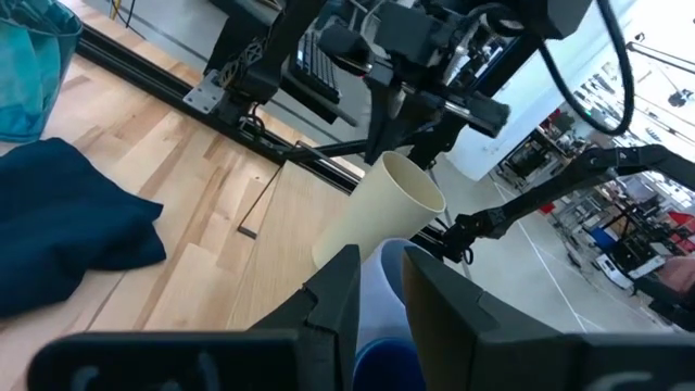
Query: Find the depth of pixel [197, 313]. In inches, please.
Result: 17.2 in
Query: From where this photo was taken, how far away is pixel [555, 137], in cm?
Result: 496.7 cm
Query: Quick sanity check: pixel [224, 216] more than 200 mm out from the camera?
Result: yes
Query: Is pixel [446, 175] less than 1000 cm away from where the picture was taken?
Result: yes
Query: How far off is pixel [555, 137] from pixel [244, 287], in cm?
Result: 561.6 cm
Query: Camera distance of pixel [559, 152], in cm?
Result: 506.1 cm
